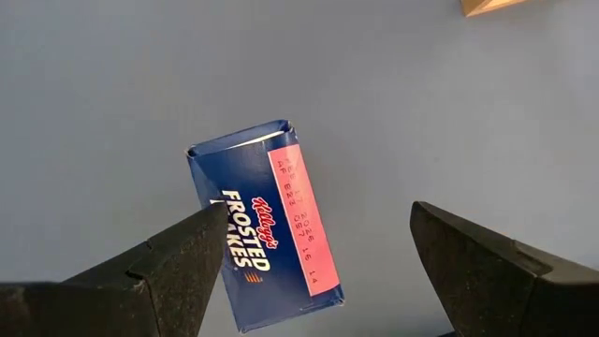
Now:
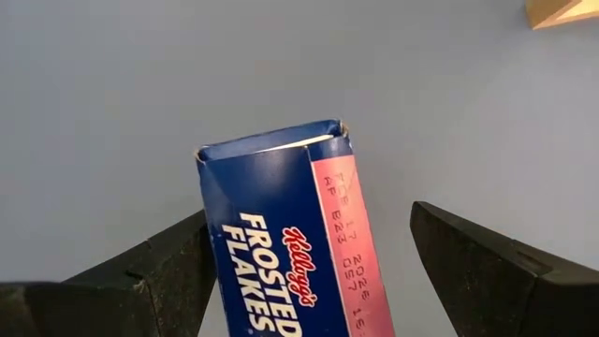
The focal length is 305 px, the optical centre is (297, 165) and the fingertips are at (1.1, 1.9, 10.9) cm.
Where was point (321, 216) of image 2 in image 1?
[277, 188]
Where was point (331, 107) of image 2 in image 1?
[295, 99]
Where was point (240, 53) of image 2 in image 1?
[212, 55]
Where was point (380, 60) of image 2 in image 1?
[334, 55]
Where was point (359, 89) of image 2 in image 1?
[318, 82]
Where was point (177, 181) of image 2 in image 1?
[168, 172]
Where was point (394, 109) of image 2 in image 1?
[348, 97]
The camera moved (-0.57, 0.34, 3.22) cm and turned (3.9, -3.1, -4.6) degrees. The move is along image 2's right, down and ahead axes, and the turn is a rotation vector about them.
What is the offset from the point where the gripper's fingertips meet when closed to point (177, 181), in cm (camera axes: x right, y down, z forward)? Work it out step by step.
Same point in image 1: (168, 172)
Lens distortion: small
Corrected for the turn = (168, 172) rotated by (-3.9, 3.1, 4.6) degrees = (186, 183)
Shift in x = 186 - 177 = 9 px, too small to triangulate
Estimated depth ≈ 20.5 cm
Right of the camera = (x - centre x) * depth / focal length = (177 - 297) * 20.5 / 305 = -8.1 cm
Down from the camera = (y - centre y) * depth / focal length = (181 - 165) * 20.5 / 305 = 1.1 cm
Offset = (right, down, depth) - fingertips = (-8.1, 1.1, 20.5) - (1.1, 1.9, 10.9) = (-9.2, -0.8, 9.6) cm
If I closed now, would that point be between the fingertips? no
